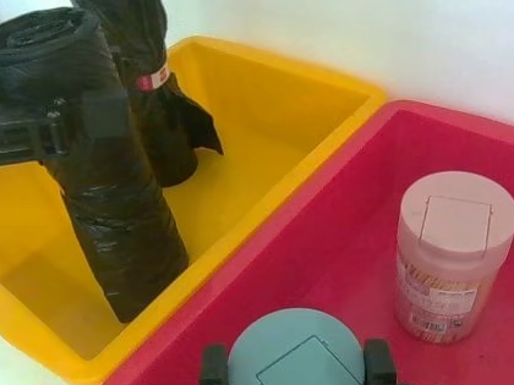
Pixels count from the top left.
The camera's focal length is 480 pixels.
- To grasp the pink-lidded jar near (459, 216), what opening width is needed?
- about 0.045 metres
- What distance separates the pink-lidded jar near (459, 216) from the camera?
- about 0.207 metres
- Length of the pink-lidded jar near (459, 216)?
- about 0.088 metres
